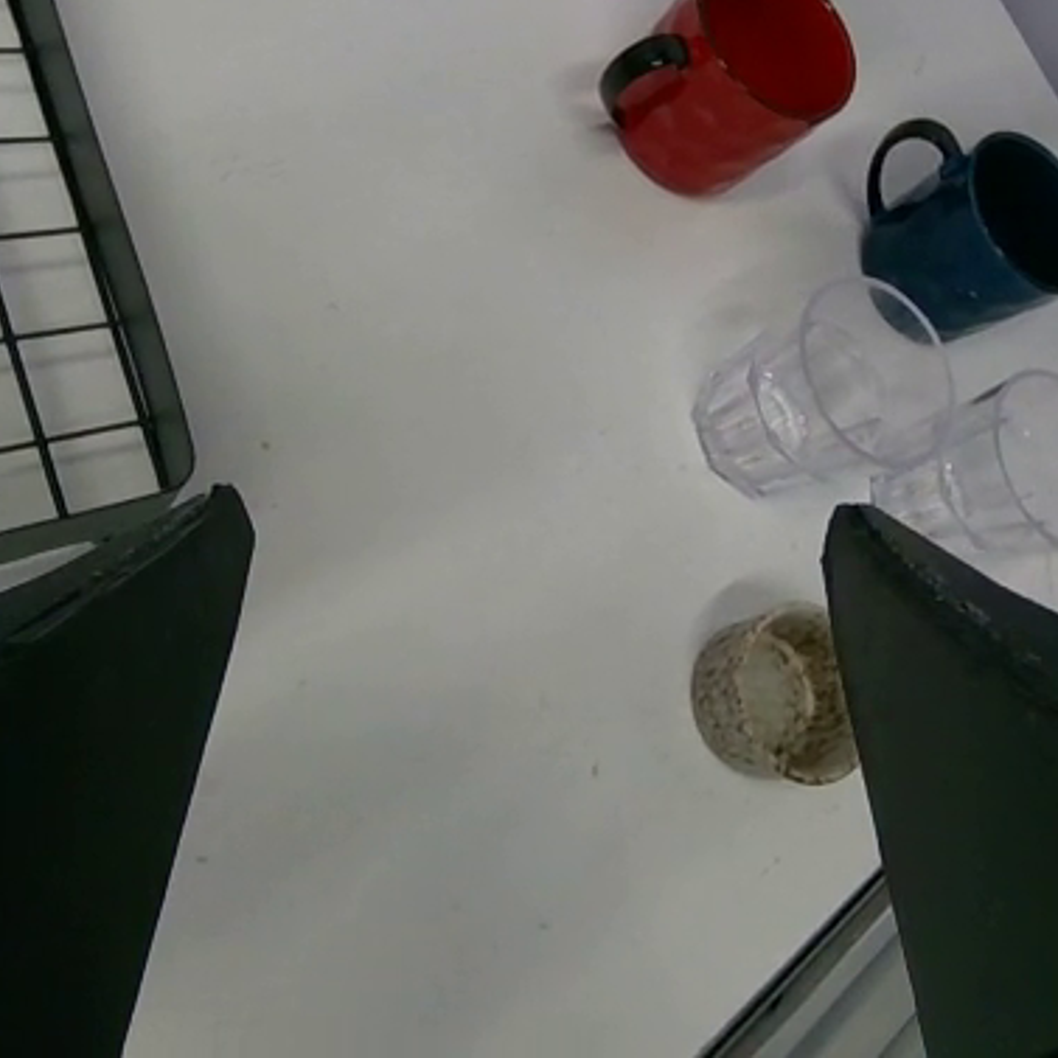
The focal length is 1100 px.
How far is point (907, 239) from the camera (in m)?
0.563
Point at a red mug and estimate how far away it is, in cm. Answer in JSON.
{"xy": [789, 74], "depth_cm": 53.6}
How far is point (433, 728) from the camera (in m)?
0.406
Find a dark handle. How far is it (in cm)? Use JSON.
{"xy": [666, 49], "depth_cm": 46.5}
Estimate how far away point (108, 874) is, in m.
0.108
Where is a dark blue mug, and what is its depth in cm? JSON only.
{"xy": [1025, 251], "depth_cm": 57.6}
